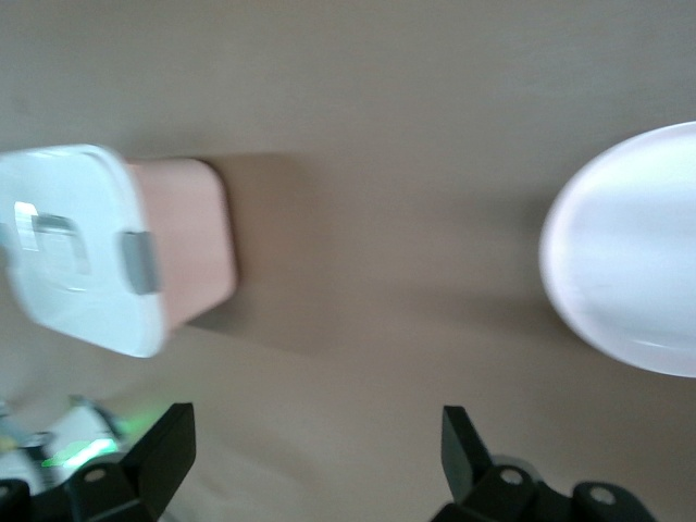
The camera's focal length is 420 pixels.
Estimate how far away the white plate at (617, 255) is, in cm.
33.2
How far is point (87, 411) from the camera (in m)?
0.943
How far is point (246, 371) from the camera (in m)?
0.624
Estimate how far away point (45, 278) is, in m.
0.548
